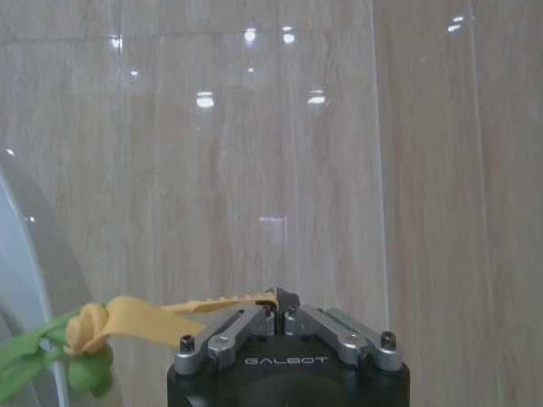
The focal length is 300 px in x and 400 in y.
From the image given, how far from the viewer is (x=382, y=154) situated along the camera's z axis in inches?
23.59

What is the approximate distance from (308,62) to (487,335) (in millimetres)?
468

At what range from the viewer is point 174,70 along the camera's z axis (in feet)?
2.011

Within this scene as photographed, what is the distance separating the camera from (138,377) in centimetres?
56.6

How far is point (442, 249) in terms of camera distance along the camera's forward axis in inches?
16.74

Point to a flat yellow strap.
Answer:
(165, 316)

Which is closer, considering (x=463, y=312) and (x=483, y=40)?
(x=483, y=40)

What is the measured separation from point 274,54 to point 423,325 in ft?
1.536

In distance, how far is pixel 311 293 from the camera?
1.968ft

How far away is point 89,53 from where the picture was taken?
0.609 metres

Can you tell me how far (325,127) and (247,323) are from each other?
513mm

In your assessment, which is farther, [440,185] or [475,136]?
[440,185]

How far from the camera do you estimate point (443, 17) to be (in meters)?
0.413

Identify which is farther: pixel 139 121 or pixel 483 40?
pixel 139 121

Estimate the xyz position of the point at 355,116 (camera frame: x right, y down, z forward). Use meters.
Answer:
(0.173, -0.133, 0.618)

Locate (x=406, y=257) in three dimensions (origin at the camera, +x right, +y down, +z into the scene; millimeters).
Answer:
(237, 72, 525)

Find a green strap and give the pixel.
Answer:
(15, 374)

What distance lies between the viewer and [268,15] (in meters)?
0.627

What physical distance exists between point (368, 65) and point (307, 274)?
34.8 centimetres
